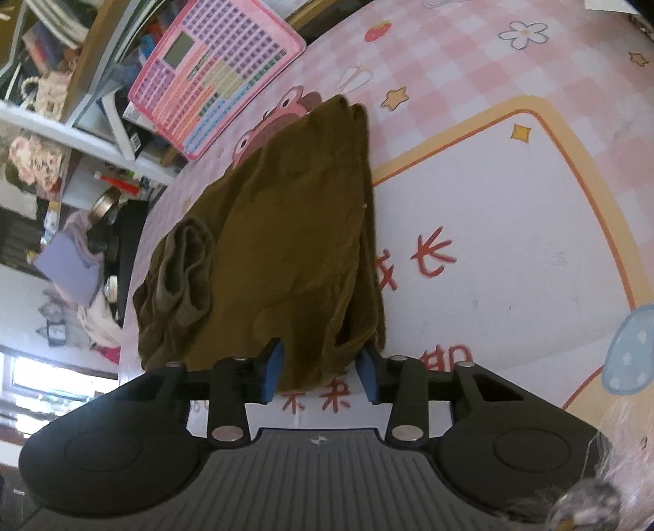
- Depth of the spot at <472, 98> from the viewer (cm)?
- Its depth is about 16 centimetres.
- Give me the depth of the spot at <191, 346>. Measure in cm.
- Roughly 29 centimetres.
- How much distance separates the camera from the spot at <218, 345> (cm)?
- Somewhere near 25 centimetres.
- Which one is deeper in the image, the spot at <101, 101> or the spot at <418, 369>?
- the spot at <101, 101>
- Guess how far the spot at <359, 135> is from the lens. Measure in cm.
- 21 centimetres or so.
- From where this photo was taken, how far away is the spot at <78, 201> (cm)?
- About 78 centimetres from the camera.
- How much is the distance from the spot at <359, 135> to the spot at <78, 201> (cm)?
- approx 102 centimetres
